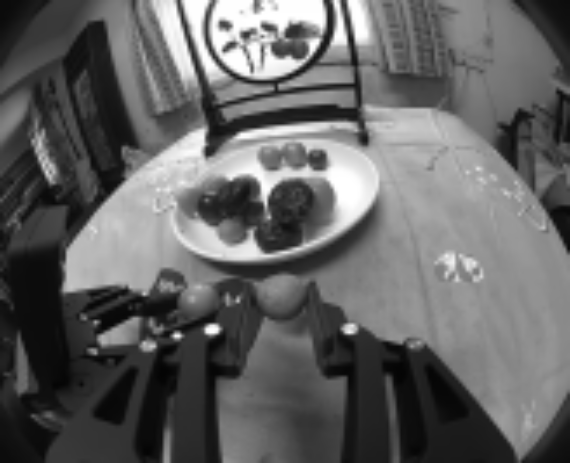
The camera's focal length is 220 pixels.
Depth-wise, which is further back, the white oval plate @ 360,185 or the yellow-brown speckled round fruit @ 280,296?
white oval plate
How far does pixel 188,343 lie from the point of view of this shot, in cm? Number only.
6.6
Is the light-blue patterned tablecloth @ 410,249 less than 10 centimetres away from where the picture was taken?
no
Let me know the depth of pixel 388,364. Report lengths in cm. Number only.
6.3
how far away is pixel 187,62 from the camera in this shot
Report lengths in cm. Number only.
91.2
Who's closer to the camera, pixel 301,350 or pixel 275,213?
pixel 301,350
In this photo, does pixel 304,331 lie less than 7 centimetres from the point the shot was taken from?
no
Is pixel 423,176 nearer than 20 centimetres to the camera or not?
no
